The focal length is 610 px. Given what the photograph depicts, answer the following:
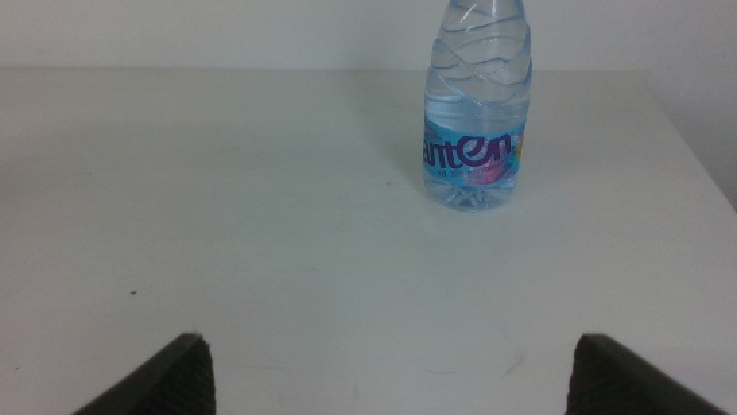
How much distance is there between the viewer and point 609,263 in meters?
0.362

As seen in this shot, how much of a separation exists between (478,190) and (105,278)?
235 mm

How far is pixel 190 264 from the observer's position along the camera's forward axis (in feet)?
1.208

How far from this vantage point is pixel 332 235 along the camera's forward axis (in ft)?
1.281

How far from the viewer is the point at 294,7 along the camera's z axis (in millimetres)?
593

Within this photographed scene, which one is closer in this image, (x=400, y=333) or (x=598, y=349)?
(x=598, y=349)

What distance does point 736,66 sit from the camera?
59.1 centimetres

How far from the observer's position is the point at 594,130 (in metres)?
0.503

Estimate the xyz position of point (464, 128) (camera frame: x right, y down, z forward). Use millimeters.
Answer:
(58, -48, 372)

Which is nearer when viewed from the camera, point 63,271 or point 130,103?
point 63,271

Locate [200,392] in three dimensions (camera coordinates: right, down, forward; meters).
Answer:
(-0.030, 0.033, 0.109)

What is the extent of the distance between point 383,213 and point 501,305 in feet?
0.358

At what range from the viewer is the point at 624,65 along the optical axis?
0.600 meters

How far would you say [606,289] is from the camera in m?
0.344

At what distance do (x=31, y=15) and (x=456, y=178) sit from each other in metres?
0.490

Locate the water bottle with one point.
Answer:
(476, 97)

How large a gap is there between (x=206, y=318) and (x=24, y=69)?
0.455 m
